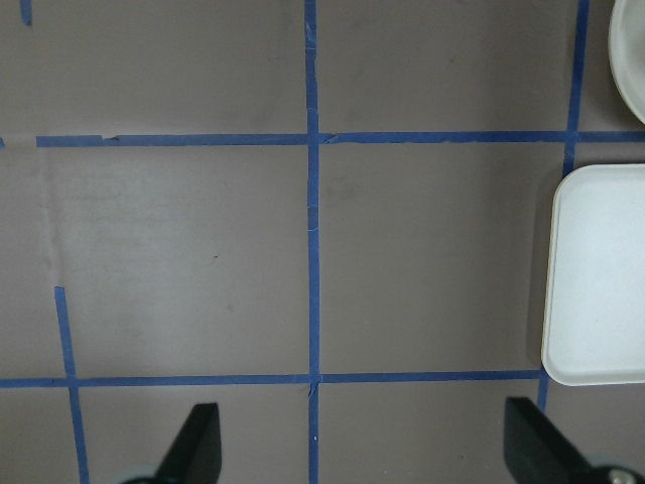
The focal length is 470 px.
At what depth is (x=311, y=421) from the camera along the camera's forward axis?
0.492 m

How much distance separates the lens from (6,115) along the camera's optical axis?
0.414 m

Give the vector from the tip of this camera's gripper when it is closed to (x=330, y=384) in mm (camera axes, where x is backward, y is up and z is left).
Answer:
(-322, -88, 6)

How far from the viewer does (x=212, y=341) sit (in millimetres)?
468

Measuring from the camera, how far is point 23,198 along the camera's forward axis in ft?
1.416

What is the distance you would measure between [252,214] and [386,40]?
0.638 feet

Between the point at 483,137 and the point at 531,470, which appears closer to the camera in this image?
the point at 531,470

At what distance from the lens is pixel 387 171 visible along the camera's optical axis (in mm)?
433

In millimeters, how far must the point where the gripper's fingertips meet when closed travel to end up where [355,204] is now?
295

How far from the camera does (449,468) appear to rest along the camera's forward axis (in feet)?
1.673

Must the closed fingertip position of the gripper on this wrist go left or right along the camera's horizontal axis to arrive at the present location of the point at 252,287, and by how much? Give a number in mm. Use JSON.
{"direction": "left", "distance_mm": 82}

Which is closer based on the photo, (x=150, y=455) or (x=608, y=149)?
(x=608, y=149)

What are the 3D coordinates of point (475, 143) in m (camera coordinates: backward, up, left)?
(-0.428, 0.091, -0.138)

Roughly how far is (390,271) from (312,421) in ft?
0.595

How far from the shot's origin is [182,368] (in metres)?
0.474

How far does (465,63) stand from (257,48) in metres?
0.182

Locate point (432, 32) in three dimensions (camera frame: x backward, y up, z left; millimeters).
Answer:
(-405, 183, -94)

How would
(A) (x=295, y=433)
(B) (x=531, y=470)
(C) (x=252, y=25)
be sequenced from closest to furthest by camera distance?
(B) (x=531, y=470) → (C) (x=252, y=25) → (A) (x=295, y=433)

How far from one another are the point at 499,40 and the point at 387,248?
208mm

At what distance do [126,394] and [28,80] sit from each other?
1.022 ft

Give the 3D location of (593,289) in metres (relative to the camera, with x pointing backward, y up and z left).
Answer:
(-0.462, -0.046, -0.266)

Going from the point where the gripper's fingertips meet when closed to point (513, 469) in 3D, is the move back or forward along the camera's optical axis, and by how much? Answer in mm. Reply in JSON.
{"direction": "back", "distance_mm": 21}

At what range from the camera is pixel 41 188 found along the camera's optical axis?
0.429 metres

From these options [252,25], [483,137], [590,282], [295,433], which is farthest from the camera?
[295,433]

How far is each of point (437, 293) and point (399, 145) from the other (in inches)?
5.89

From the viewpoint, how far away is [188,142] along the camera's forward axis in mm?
423

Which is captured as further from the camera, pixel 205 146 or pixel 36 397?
pixel 36 397
